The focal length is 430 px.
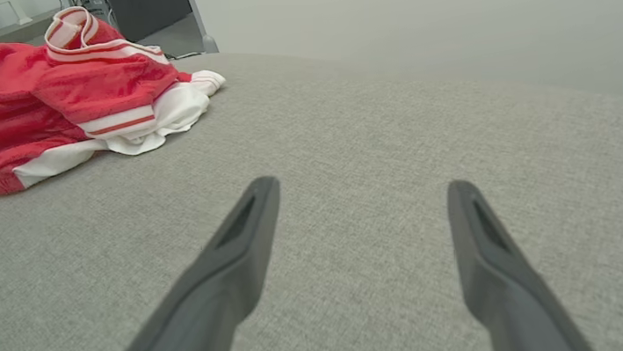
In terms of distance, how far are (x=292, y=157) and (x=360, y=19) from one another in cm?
53.9

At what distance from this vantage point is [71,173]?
36.4 cm

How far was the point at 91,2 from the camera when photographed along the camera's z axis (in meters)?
1.977

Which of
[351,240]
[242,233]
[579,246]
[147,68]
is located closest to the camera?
[242,233]

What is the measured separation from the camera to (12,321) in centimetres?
24.9

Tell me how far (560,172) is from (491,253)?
18.2 centimetres

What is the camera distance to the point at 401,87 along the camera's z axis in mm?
384

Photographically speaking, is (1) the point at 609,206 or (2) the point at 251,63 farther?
(2) the point at 251,63

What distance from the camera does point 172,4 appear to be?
85.95 inches

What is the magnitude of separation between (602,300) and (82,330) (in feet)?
0.792

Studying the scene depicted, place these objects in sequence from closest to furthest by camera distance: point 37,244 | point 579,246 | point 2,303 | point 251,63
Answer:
point 579,246 < point 2,303 < point 37,244 < point 251,63

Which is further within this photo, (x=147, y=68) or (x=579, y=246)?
(x=147, y=68)

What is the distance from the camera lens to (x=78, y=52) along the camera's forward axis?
1.278 feet

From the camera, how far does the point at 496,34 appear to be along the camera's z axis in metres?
0.602

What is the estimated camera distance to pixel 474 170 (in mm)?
247

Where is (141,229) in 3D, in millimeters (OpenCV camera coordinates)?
(-103, 33, 279)

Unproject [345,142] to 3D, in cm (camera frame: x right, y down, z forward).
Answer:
(2.5, -2.4, 30.6)

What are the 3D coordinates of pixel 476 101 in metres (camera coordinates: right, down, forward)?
(0.131, -0.059, 0.328)

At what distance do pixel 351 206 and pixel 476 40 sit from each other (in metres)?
0.501

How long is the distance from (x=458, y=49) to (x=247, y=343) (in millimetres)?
604

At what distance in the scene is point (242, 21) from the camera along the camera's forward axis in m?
0.983

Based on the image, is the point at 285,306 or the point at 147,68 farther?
the point at 147,68

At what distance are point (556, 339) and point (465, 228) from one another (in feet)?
0.100
